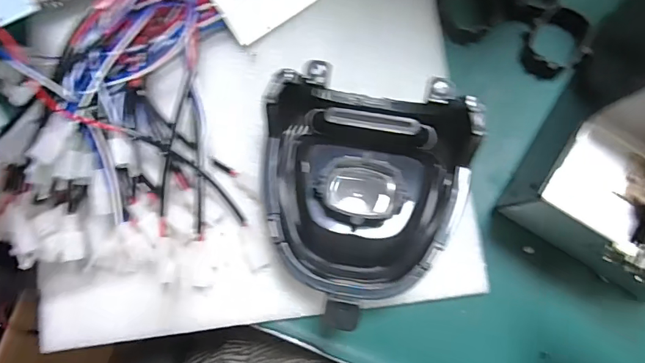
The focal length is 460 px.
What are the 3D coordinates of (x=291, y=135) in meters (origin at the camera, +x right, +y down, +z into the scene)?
(-0.020, -0.029, 0.293)

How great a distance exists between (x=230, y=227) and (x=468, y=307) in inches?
6.89

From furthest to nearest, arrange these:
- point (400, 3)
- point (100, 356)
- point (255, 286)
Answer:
1. point (100, 356)
2. point (400, 3)
3. point (255, 286)

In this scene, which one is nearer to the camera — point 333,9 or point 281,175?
point 281,175

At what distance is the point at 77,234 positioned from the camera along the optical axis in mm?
302

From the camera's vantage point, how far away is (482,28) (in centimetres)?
33.1

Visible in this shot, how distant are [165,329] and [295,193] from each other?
0.132 metres

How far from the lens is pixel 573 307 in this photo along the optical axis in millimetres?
317

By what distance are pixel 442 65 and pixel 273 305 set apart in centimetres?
21.2

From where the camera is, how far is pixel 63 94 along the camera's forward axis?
284 millimetres

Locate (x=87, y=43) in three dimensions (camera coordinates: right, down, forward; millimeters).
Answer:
(-151, -89, 293)

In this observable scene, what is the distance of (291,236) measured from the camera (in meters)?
0.282

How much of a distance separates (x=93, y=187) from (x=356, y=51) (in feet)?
0.688

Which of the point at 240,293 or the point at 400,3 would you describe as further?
the point at 400,3

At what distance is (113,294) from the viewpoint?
0.319 metres

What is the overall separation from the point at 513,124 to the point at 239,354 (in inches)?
12.41

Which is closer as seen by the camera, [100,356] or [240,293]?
[240,293]

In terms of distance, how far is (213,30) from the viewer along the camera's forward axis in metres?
0.326

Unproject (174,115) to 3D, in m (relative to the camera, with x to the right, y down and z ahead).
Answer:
(-0.099, -0.044, 0.304)

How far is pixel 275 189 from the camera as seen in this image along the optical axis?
0.941 feet

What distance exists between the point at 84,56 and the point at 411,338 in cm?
28.7

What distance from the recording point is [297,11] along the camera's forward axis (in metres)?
0.343

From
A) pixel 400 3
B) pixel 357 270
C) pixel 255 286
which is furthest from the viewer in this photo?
pixel 400 3
